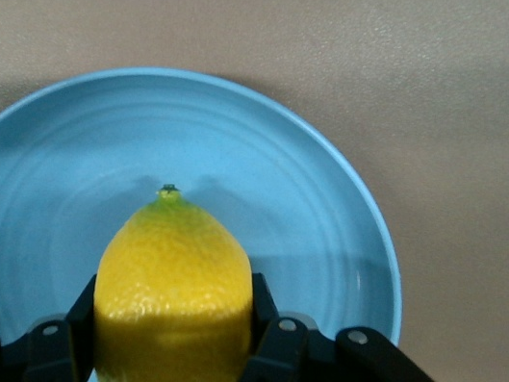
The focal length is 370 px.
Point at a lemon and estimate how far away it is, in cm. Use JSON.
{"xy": [174, 285], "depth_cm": 11.4}
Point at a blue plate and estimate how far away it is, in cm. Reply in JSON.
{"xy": [31, 203], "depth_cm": 15.9}
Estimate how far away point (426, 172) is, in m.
0.158
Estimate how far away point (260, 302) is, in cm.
13.0
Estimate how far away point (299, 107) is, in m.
0.157
